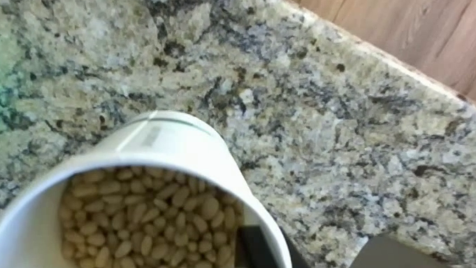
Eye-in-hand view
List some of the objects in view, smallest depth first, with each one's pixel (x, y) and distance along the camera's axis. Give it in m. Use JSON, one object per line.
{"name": "bean", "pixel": [82, 190], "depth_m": 0.196}
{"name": "bean", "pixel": [210, 206], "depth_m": 0.200}

